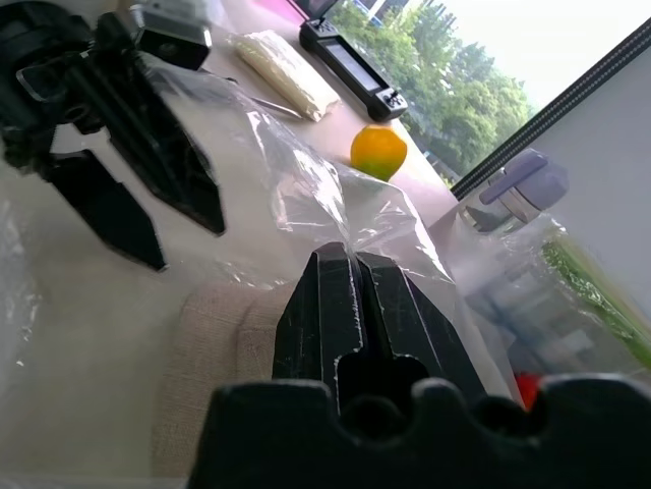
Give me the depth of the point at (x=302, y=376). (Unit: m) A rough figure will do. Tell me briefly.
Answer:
Depth: 0.06 m.
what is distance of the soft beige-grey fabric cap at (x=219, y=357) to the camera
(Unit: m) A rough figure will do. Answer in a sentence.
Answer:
I'd say 0.20 m.
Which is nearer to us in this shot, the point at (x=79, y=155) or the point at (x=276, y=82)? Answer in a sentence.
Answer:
It looks like the point at (x=79, y=155) is nearer.
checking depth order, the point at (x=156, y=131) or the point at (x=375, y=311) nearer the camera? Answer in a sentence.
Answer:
That's the point at (x=375, y=311).
